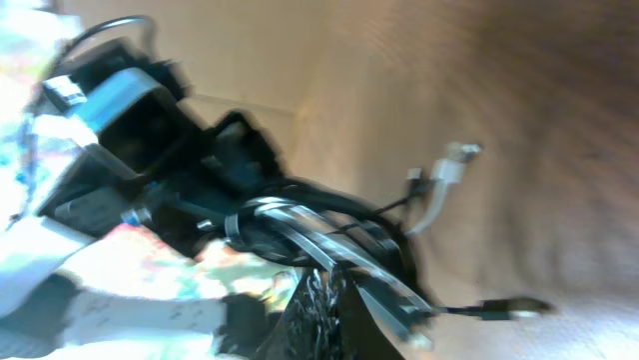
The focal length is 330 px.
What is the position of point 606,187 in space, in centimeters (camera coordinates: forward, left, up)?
(16.8, -15.2, -0.5)

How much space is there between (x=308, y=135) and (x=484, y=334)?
665mm

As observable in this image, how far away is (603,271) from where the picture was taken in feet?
0.539

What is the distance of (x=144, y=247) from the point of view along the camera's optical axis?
3.665ft

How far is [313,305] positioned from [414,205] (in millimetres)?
280

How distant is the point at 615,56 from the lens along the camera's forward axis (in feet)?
0.567

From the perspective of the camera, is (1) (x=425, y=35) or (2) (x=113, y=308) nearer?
(1) (x=425, y=35)

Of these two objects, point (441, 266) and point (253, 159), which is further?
point (441, 266)

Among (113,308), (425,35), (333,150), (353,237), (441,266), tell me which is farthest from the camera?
(333,150)

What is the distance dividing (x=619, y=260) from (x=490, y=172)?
3.85 inches

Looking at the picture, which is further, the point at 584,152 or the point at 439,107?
the point at 439,107

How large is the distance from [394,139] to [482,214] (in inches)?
6.69

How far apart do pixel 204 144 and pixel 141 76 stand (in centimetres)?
6.0

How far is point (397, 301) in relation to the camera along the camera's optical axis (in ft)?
0.495

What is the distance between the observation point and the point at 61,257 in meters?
0.304

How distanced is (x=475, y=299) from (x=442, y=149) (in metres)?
0.133

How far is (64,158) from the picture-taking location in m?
0.897

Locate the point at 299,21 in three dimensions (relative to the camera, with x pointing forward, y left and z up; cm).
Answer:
(78.7, 4.2, 38.2)

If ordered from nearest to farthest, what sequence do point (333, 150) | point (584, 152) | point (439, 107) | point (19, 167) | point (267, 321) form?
point (584, 152), point (439, 107), point (267, 321), point (333, 150), point (19, 167)

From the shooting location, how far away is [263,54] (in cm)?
82.0

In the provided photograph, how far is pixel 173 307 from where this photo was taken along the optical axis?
1.539 feet

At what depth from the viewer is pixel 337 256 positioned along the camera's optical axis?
0.506ft

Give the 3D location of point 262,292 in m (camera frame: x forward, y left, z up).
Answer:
(1.331, 0.224, -0.468)
